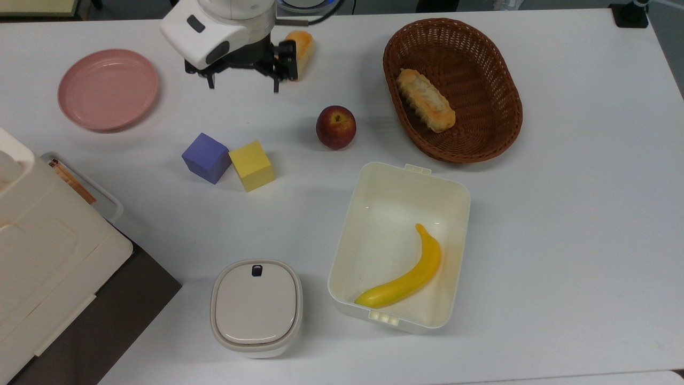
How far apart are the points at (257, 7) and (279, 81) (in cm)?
20.6
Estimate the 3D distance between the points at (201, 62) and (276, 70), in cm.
16.8
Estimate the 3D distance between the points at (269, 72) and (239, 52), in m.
0.086
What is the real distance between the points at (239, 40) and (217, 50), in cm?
2.7
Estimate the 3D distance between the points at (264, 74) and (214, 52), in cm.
14.7
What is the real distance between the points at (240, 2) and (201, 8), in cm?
5.3
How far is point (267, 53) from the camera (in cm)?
61.3
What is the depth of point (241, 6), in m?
0.478
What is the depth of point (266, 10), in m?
0.502
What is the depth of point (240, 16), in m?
0.492
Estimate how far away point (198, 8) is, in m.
0.499
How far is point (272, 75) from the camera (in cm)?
66.4
